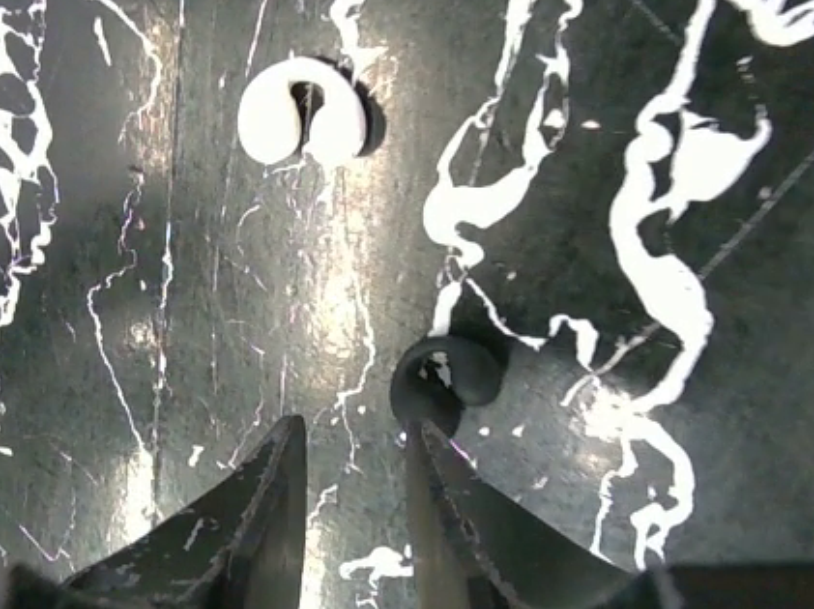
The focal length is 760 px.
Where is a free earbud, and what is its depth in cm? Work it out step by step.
Position in the image: (267, 118)
Edge pixels: (238, 110), (364, 110)
Span in the image = 364 - 238 = 126 px
Physical span: about 2.7 cm
Distance from the camera = focal length * physical span / span in the image = 760 * 2.7 / 126 = 16.3 cm
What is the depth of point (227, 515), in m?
0.094
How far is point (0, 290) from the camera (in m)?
0.228
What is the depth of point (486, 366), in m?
0.175
